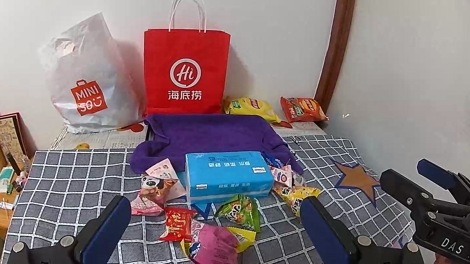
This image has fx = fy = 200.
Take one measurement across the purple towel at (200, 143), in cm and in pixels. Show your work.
Real size: about 34.7 cm
Edge pixels: (141, 143), (286, 143)
Size in the image = 286 - 141 = 145 px
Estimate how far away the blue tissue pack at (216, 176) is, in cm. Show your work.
Real size: about 15.5 cm
Edge pixels: (185, 178), (271, 173)
Size in the image = sqrt((271 - 185)^2 + (178 - 173)^2) = 86 px
Distance = focal length * real size / size in the image = 200 * 15.5 / 86 = 36.0 cm
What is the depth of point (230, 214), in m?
0.311
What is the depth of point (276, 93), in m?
0.760
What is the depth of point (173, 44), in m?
0.478
